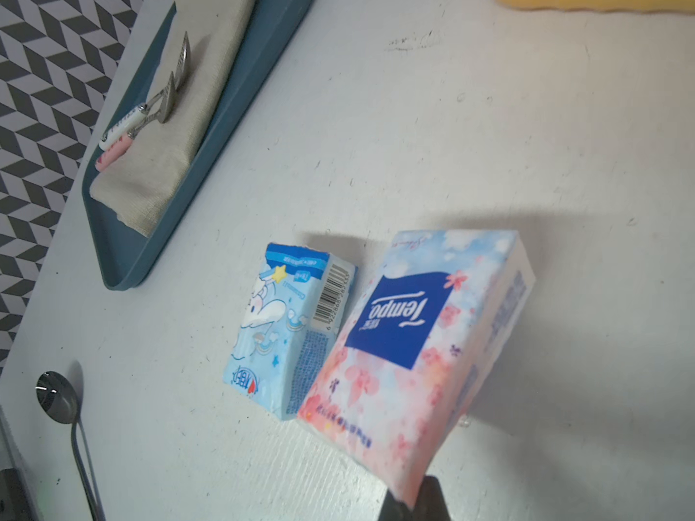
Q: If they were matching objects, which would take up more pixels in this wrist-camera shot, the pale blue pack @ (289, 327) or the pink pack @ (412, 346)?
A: the pink pack
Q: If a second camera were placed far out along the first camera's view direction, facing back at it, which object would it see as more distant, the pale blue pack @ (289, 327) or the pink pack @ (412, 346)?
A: the pink pack
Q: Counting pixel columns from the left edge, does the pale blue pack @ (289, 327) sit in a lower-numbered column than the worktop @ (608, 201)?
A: yes
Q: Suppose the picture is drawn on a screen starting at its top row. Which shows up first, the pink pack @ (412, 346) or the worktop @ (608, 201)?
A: the worktop
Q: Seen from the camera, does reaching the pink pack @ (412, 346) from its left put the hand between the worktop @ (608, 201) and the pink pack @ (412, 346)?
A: no
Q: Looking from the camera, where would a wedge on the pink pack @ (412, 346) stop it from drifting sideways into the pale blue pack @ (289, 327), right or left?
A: left
